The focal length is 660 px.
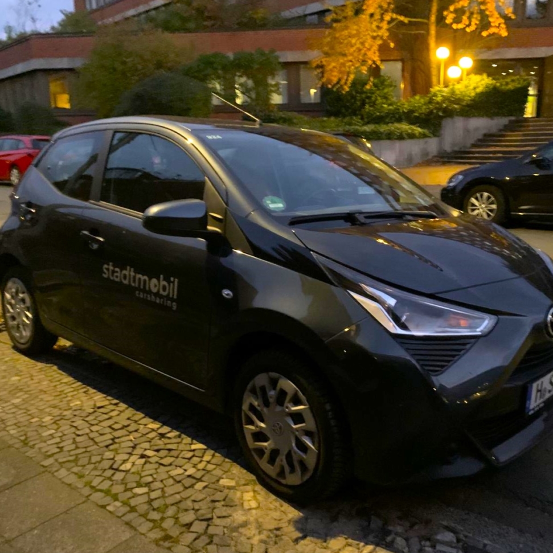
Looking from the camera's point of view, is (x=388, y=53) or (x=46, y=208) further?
(x=388, y=53)

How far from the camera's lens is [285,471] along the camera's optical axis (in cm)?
285

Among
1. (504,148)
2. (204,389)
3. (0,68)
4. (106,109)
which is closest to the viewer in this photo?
(204,389)

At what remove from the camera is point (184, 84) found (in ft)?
69.1

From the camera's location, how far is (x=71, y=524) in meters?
2.75

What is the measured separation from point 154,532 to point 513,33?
2770 cm

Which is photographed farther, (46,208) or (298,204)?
(46,208)

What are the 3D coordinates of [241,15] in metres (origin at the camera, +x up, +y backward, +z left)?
(12.56, -31.64, 1.70)

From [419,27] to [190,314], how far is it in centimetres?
2545

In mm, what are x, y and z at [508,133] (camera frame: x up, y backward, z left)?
(4676, -21463, -7583)

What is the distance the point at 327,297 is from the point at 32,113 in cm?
2783

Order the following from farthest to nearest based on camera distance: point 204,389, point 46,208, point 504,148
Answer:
point 504,148 → point 46,208 → point 204,389

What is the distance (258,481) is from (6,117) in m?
32.6

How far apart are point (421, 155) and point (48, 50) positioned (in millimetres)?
19962

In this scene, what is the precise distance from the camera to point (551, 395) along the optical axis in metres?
2.81

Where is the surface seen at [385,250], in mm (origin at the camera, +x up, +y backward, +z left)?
(113, -2834, -473)

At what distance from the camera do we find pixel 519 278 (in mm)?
2887

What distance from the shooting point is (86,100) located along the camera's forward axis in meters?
24.7

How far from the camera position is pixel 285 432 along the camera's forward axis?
2.80 meters

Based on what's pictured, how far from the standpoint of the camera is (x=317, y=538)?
2.64 meters

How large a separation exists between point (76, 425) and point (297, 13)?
31.2m

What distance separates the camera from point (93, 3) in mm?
49515

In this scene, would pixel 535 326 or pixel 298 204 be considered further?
pixel 298 204
